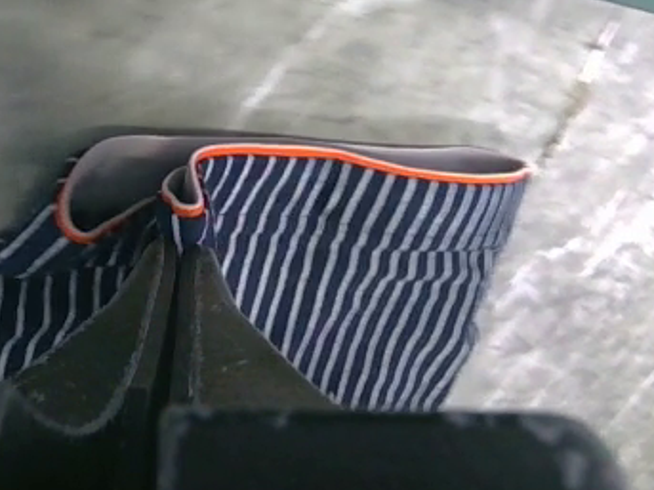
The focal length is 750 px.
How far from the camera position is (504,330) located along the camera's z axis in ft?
0.996

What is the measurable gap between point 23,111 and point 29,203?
22 mm

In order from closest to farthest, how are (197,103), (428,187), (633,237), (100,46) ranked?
1. (100,46)
2. (197,103)
3. (428,187)
4. (633,237)

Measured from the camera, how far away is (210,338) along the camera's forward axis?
0.095m

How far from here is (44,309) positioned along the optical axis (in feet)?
0.570

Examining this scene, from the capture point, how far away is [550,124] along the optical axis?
26.3 cm

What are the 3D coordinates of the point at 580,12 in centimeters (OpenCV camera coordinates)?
(8.1, -7.5, 24.7)

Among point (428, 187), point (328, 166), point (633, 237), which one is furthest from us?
point (633, 237)

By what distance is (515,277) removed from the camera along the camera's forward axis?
292 millimetres

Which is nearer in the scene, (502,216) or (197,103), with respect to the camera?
(197,103)

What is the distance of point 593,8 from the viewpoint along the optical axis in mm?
250

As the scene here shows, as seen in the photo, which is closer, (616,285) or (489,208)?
(489,208)

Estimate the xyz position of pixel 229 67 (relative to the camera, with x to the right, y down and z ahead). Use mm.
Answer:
(-24, -44, 179)

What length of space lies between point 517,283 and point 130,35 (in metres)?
0.186

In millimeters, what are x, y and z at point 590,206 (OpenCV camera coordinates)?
(98, -15, 300)

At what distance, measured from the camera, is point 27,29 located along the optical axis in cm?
14.6

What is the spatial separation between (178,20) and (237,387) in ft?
0.365

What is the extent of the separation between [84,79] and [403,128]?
10.0 centimetres

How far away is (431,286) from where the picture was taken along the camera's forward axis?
260 mm

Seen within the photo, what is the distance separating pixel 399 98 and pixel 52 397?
16.2cm

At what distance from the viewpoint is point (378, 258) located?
241 mm

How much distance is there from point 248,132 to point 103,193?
0.137 feet
